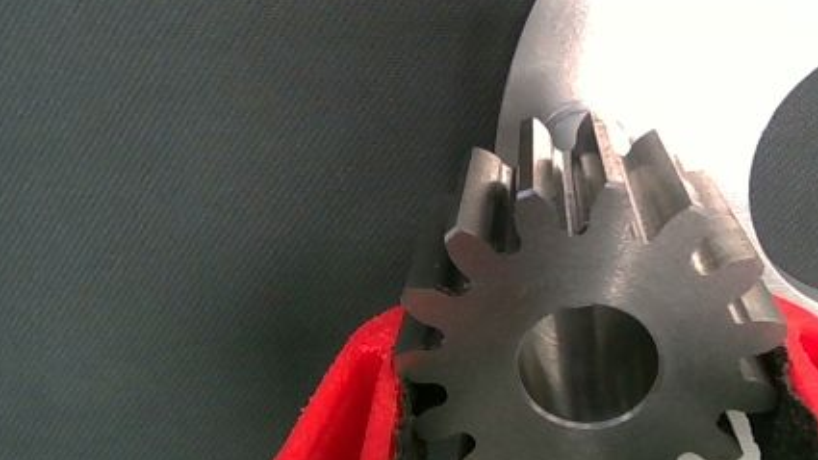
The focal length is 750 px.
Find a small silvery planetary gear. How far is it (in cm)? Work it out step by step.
Position in the image: (632, 287)
Endpoints: (427, 382), (745, 239)
Apparent size = √((745 - 427)² + (382 - 239)²) = 349 px
Physical size ≈ 3.7 cm
Depth = focal length × physical size / apparent size = 750 × 3.7 / 349 = 8.0 cm
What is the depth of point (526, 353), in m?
0.084
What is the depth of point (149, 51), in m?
0.131
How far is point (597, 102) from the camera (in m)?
0.124
